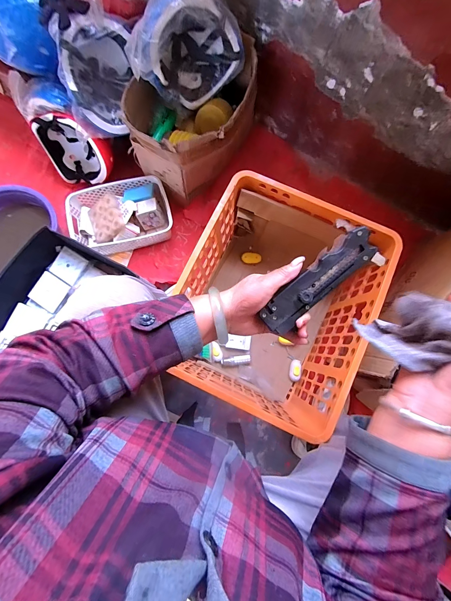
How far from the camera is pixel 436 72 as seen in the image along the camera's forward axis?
54.7 cm

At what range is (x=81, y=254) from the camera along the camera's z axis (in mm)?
730

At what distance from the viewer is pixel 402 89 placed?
1.974ft

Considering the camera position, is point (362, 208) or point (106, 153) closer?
point (106, 153)

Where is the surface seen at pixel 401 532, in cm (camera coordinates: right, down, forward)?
(16.1, 21.2, 24.2)

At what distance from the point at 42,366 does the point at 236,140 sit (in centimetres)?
75.6

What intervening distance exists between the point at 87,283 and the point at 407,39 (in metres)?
0.95

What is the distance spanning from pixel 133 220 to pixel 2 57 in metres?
0.45

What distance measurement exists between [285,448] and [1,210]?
1.13 meters

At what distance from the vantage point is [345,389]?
514 mm

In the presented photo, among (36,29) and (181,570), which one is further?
(36,29)

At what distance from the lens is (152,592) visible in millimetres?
140

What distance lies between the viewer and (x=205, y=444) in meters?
0.32

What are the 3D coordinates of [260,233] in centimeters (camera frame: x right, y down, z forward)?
(10.7, -20.3, 80.6)

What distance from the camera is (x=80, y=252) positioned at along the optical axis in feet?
2.40

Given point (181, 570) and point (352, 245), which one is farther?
point (352, 245)

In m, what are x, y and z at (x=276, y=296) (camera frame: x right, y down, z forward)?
(0.063, -0.005, 0.325)

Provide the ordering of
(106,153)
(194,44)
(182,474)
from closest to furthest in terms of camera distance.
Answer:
(182,474), (194,44), (106,153)

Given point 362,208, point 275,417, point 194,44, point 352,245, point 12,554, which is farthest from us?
point 362,208

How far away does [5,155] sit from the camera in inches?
35.96

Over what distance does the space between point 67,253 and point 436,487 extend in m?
0.87

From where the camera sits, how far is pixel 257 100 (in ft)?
2.79

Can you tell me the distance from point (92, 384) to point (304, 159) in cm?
94.2
